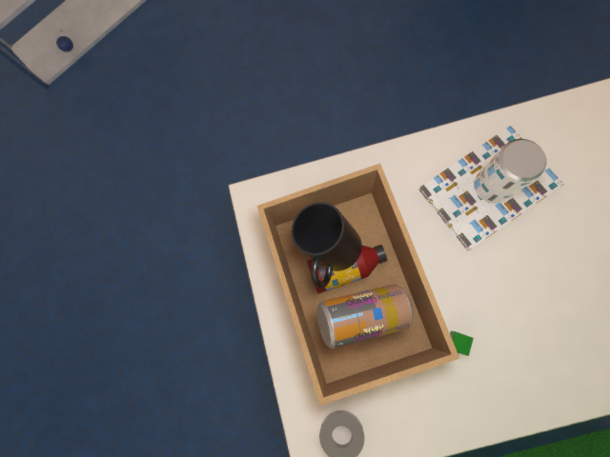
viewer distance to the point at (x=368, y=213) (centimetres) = 71.3
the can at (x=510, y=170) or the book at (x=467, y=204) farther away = book
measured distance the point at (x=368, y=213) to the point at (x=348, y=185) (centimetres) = 10.0
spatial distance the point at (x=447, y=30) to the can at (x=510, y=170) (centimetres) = 112.4
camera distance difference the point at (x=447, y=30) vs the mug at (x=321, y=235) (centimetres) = 80.9
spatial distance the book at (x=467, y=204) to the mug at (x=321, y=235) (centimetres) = 26.1
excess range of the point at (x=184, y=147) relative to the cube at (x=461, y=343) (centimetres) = 82.8
